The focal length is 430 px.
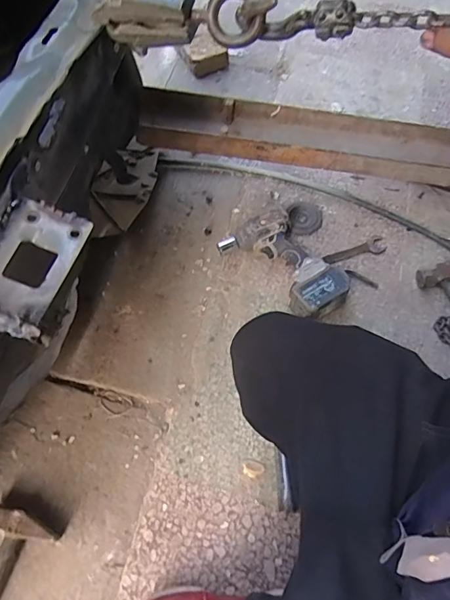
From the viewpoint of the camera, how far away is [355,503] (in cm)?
41.5

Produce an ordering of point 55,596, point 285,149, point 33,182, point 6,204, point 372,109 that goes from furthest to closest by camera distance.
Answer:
point 372,109
point 285,149
point 55,596
point 33,182
point 6,204

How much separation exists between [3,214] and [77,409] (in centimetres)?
50.3

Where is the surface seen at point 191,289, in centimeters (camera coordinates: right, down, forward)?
(-7.4, -2.2, 94.4)

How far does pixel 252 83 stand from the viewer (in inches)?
47.69

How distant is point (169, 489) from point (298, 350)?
1.233 ft

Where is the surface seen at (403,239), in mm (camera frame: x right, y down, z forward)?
(407, -139, 990)

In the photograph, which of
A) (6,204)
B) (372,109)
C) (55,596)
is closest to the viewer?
(6,204)

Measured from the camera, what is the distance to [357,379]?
1.706 ft

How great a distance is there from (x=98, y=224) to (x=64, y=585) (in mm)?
674

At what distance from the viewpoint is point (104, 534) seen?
741mm

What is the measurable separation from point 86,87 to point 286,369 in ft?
1.48

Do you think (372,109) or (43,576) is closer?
(43,576)

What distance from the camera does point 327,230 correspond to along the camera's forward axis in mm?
1002

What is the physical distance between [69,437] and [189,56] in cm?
106.7

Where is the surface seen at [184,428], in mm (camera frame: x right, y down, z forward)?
(-76, 241, 812)

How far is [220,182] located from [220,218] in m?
0.11

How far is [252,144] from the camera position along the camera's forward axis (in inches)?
34.26

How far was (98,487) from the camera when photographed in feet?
2.54

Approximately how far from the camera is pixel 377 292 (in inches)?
36.70

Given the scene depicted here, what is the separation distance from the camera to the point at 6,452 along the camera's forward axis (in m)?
0.81

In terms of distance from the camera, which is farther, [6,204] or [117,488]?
[117,488]

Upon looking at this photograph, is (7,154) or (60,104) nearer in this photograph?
(7,154)
